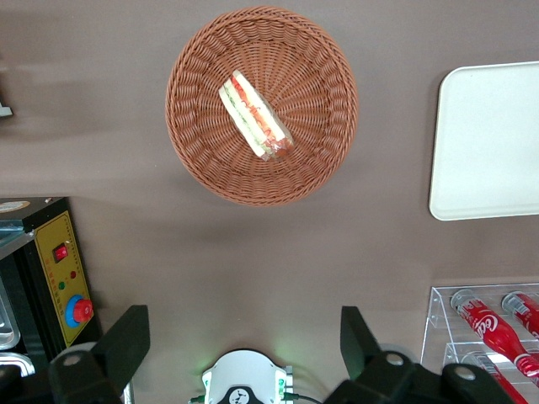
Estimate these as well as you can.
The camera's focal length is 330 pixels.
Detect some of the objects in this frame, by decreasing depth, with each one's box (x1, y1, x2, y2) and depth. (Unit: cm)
clear plastic bin: [421, 284, 539, 403]; 70.7 cm
white rectangular tray: [430, 61, 539, 221]; 57.7 cm
red soda bottle: [451, 290, 539, 377]; 55.6 cm
round wicker basket: [166, 7, 359, 206]; 51.8 cm
wrapped sandwich: [219, 71, 293, 161]; 46.0 cm

